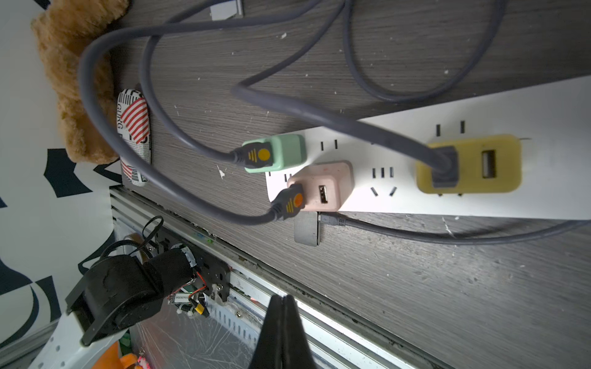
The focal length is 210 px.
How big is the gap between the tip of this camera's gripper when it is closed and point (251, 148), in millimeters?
99

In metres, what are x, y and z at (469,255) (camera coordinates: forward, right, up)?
(0.167, 0.150, -0.053)

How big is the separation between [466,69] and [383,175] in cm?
8.5

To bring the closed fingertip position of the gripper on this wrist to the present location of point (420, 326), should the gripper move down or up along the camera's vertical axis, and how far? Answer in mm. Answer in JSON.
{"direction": "down", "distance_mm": 75}

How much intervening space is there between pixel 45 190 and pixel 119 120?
0.238 metres

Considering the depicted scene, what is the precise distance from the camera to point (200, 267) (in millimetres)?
355

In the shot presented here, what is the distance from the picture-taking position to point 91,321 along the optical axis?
0.256 m

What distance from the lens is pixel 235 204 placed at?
0.297 metres

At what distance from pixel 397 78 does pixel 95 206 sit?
0.659m

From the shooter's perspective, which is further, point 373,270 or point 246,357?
point 246,357

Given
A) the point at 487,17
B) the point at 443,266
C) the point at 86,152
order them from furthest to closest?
the point at 86,152 → the point at 443,266 → the point at 487,17

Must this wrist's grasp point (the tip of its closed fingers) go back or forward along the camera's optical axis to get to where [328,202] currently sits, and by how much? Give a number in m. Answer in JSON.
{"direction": "forward", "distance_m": 0.047}

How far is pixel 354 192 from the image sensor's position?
0.178 metres

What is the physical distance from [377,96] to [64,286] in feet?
2.411

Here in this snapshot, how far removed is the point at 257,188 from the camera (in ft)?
0.886

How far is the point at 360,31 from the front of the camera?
0.172 meters

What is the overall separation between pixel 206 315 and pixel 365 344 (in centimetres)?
27.1

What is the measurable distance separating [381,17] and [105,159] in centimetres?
48.7

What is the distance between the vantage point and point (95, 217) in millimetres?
508

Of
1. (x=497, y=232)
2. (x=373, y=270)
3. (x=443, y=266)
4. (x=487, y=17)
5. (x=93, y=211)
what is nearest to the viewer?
(x=487, y=17)

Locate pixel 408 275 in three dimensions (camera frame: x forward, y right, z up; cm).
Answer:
(19.5, 11.7, -7.9)

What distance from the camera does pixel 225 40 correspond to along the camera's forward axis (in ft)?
0.803

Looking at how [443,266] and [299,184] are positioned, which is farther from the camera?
[443,266]

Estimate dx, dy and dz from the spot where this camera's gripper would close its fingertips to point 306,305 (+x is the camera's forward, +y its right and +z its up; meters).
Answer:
(0.163, 0.027, -0.089)

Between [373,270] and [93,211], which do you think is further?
[93,211]

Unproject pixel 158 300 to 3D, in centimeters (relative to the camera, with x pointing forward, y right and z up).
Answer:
(29.1, -17.8, -15.0)

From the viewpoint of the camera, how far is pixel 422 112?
0.139m
